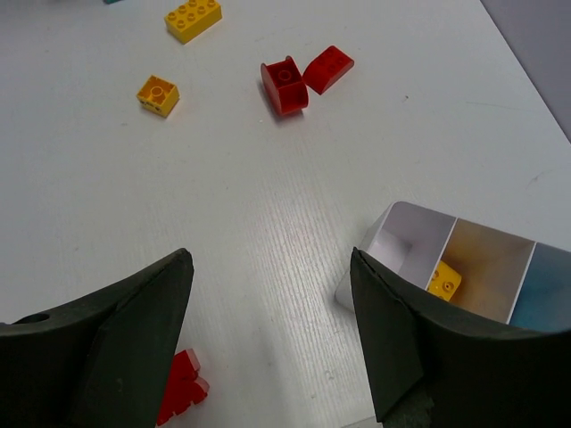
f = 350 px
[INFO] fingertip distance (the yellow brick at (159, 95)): 0.30 metres
